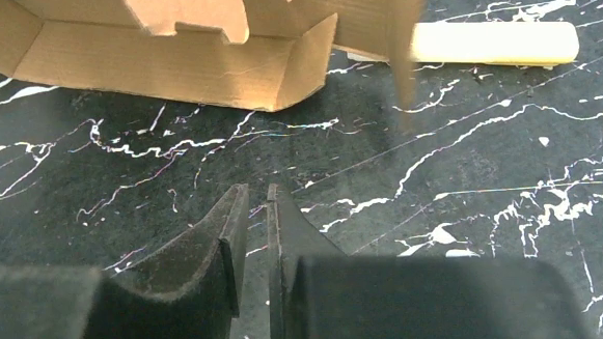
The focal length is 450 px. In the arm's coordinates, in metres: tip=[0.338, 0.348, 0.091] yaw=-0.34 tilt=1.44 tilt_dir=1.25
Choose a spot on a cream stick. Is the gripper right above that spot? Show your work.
Cream stick: pixel (491, 43)
Where the gripper would land: (275, 259)
Error right in the image ≈ 0.118 m
Error up in the image ≈ 0.105 m
Image right, in the arm's axes = (cos(yaw), sin(yaw)) = (cos(-0.34), sin(-0.34)) = (0.943, -0.333)
Image up, in the arm's axes = (-sin(yaw), cos(yaw)) = (0.333, 0.943)
Move = error right × image right + error up × image up = 0.118 × (0.943, -0.333) + 0.105 × (0.333, 0.943) = (0.146, 0.060) m
Goal = tip + move = (0.338, 0.348) + (0.146, 0.060) = (0.484, 0.408) m
Distance to move = √(0.146² + 0.060²) = 0.158 m
Lined up (within 0.02 m)? 0.158 ≥ 0.02, so no
